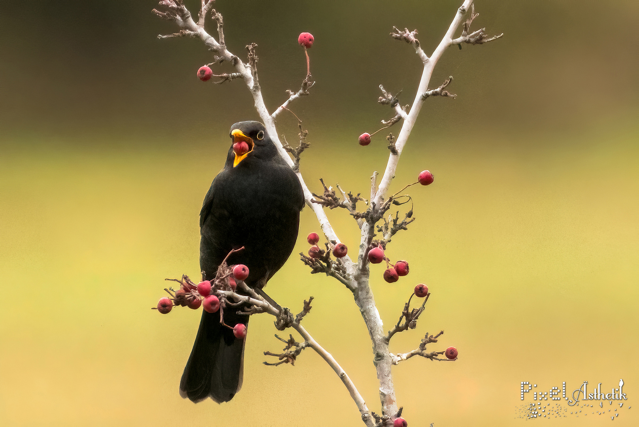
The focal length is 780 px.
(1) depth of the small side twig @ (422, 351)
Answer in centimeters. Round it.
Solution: approximately 62 centimeters
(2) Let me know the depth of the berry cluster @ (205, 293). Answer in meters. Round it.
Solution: approximately 0.56 meters
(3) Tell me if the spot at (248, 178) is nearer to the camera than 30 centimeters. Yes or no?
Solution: no
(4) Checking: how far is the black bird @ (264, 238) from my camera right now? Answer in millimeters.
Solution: approximately 712 millimeters
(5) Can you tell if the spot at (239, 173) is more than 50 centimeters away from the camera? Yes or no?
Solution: yes
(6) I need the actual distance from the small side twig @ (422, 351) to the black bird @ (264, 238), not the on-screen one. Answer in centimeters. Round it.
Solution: approximately 18 centimeters
